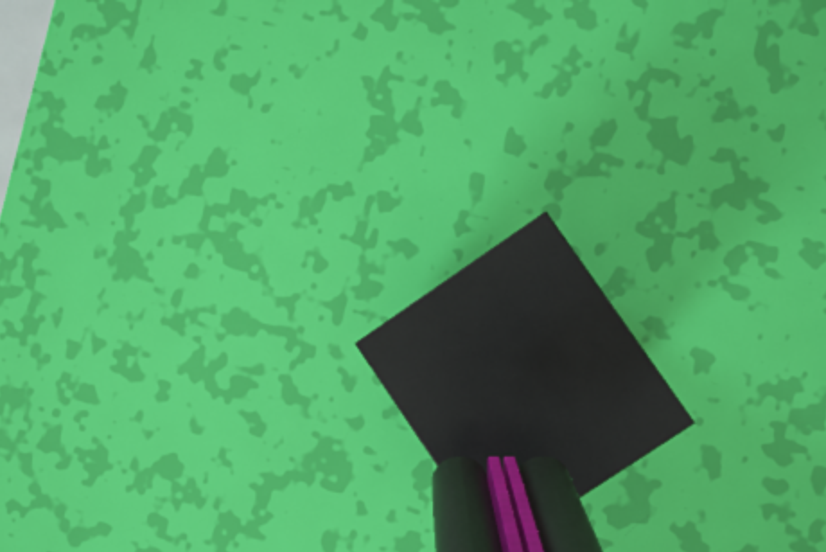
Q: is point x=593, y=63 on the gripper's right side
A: Yes.
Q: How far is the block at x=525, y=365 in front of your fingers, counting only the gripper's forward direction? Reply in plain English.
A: The approach-axis offset between the TCP and the block at x=525, y=365 is 25 mm.
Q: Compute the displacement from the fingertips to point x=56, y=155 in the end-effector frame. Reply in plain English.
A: Along the gripper's own axes, point x=56, y=155 is offset from the fingertips by 137 mm to the left, 48 mm up and 126 mm forward.
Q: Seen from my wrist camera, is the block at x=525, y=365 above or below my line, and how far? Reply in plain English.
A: Relative to where the jaws point in the wrist view, the block at x=525, y=365 is 12 mm up.
